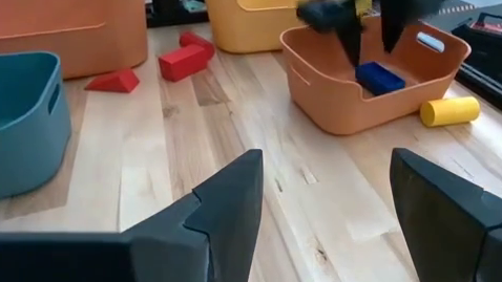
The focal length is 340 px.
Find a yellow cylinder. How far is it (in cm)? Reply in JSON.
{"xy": [448, 110], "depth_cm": 39.4}
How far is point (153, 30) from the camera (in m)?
0.631
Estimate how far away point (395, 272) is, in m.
0.254
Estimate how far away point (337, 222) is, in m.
0.288
